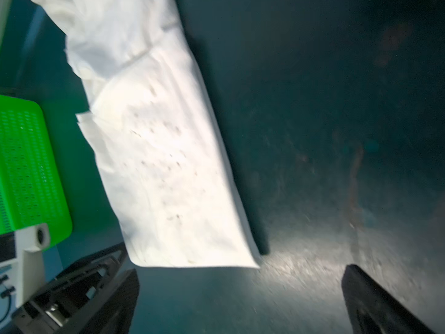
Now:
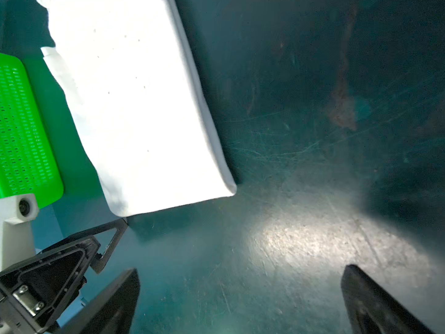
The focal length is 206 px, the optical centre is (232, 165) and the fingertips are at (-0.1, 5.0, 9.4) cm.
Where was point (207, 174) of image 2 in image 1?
[233, 243]
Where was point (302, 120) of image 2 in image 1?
[320, 216]
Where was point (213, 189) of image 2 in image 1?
[237, 256]
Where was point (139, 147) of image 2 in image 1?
[167, 209]
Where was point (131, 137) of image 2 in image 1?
[158, 199]
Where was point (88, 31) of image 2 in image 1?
[131, 114]
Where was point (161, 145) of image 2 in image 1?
[191, 213]
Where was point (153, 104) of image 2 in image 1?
[186, 179]
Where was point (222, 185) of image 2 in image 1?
[247, 256]
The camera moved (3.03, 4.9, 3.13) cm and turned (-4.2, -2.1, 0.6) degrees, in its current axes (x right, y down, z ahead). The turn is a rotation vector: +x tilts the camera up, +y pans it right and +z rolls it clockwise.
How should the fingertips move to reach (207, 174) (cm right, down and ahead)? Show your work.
Match in image 1: (233, 243)
Lens distortion: small, but non-square pixels can throw off triangulation
Depth ≈ 16.5 cm
Right of the camera = (x - centre x) * depth / focal length = (207 - 232) * 16.5 / 206 = -2.0 cm
Down from the camera = (y - centre y) * depth / focal length = (174 - 165) * 16.5 / 206 = 0.7 cm
From the fingertips = (right, down, depth) - fingertips = (-2.0, 0.7, 16.5) - (-0.1, 5.0, 9.4) = (-1.9, -4.3, 7.1) cm
If I closed now, would that point be between the fingertips? no
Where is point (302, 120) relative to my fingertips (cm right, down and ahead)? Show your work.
Match in image 1: (320, 216)
Lens distortion: small, but non-square pixels can throw off triangulation
Depth ≈ 12.2 cm
Right of the camera ≈ 4.2 cm
Down from the camera ≈ -2.5 cm
From the fingertips = (right, down, depth) - fingertips = (4.2, -2.5, 12.2) - (-0.1, 5.0, 9.4) = (4.3, -7.5, 2.8) cm
If I closed now, would that point be between the fingertips? no
